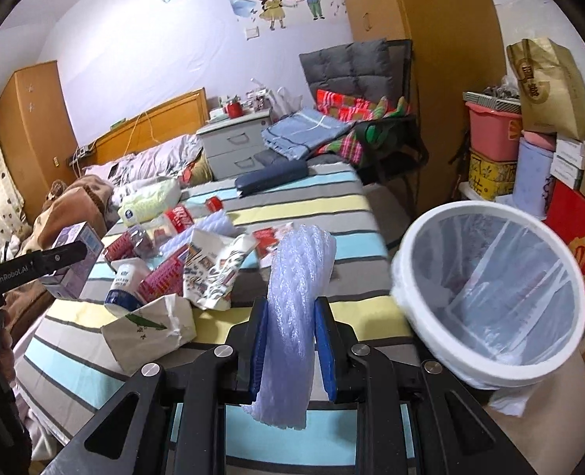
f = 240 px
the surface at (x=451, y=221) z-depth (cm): 26.4
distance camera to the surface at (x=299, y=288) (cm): 11.4
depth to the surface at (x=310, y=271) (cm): 12.1
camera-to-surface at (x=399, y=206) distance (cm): 119.1
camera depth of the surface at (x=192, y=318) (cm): 20.7
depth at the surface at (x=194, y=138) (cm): 122.3
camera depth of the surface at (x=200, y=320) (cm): 22.5
